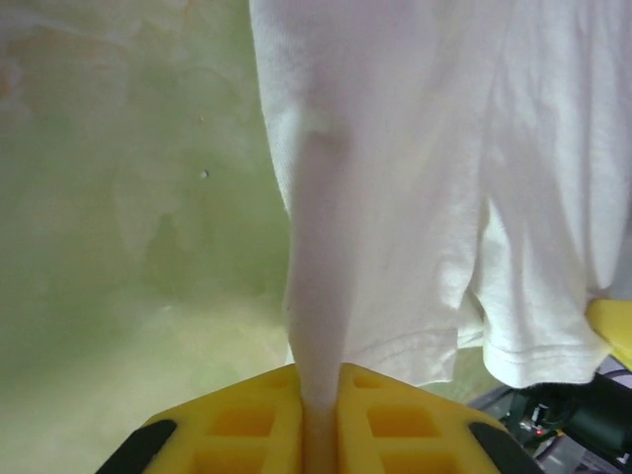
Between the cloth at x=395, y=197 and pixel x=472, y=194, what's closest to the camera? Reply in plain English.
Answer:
In the depth comparison of the cloth at x=395, y=197 and pixel x=472, y=194, the closer one is the cloth at x=395, y=197.
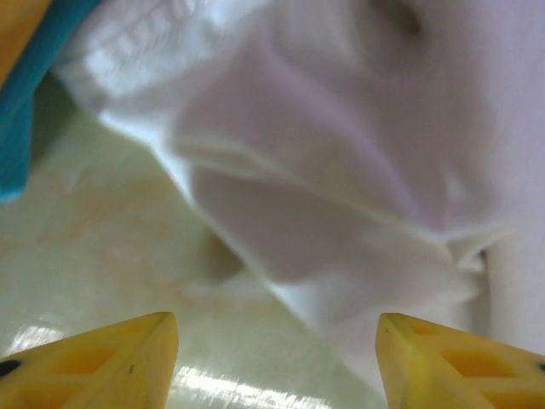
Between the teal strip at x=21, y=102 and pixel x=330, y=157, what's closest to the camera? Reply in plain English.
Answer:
In the depth comparison of the teal strip at x=21, y=102 and pixel x=330, y=157, the closer one is the teal strip at x=21, y=102.
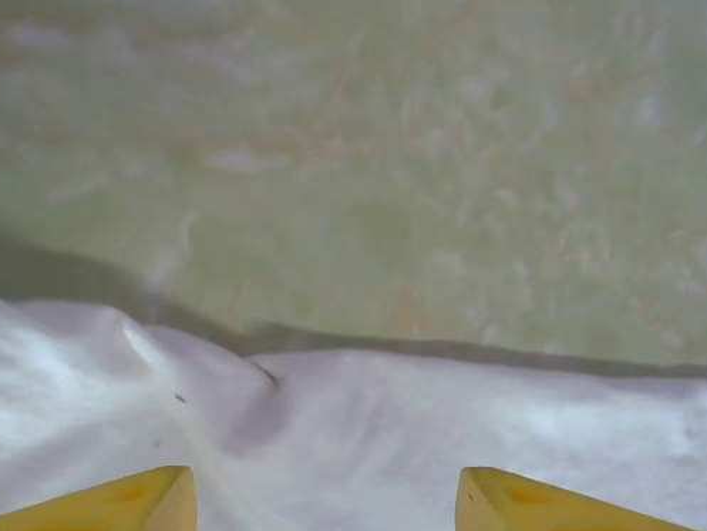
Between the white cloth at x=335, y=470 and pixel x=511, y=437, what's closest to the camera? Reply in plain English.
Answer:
In the depth comparison of the white cloth at x=335, y=470 and pixel x=511, y=437, the closer one is the white cloth at x=335, y=470.
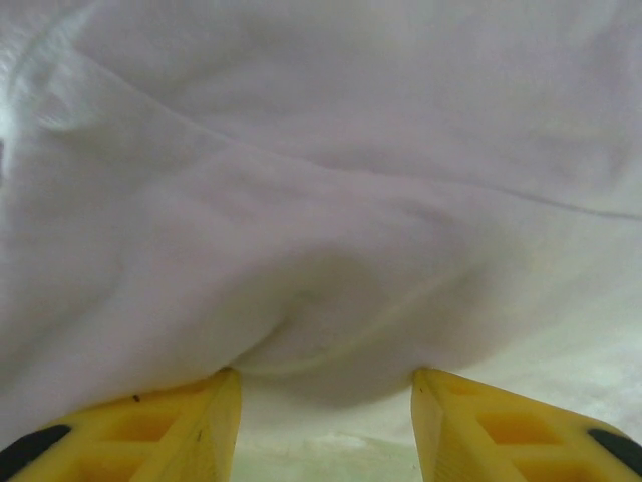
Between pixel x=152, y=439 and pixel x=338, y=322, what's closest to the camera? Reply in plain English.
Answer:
In the depth comparison of pixel x=152, y=439 and pixel x=338, y=322, the closer one is pixel x=152, y=439.
